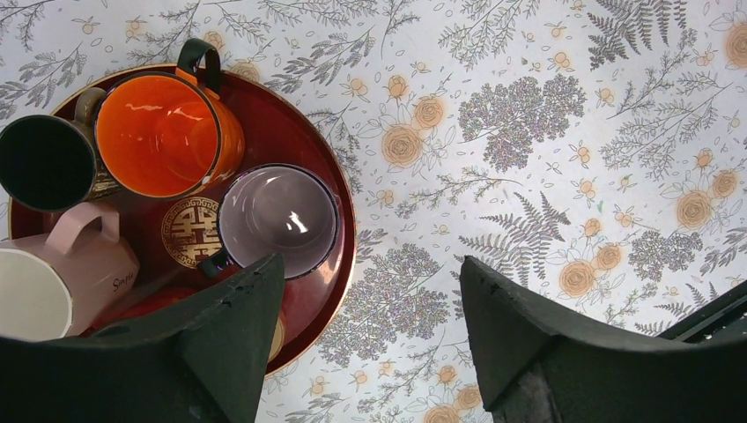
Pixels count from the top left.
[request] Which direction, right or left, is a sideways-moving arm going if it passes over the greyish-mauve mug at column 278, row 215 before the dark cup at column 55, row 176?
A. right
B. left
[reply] B. left
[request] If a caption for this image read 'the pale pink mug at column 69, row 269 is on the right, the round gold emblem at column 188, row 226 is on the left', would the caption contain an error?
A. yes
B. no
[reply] A. yes
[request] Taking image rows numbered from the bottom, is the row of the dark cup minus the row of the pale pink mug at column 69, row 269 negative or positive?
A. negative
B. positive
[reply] B. positive
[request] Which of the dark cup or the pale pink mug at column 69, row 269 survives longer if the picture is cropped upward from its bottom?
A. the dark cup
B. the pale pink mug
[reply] A. the dark cup
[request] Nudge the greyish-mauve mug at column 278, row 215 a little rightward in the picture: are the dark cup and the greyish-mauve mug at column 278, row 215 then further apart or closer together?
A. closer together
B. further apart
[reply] B. further apart
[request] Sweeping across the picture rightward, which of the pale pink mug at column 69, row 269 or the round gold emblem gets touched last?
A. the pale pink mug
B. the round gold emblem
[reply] B. the round gold emblem
